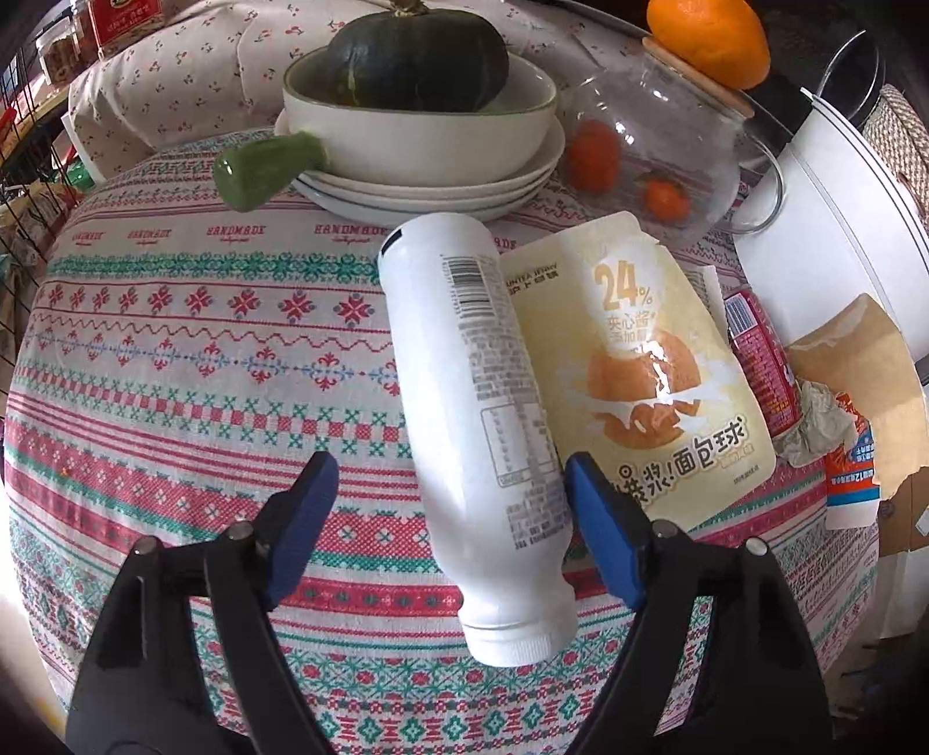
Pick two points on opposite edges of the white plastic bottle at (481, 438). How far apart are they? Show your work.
True span ≈ 4.4 cm
Endpoints: (412, 454), (547, 424)
Apparent span = √((547 − 412)² + (454 − 424)²) = 138 px
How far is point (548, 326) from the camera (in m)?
0.153
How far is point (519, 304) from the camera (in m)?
0.159
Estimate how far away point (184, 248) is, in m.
0.157
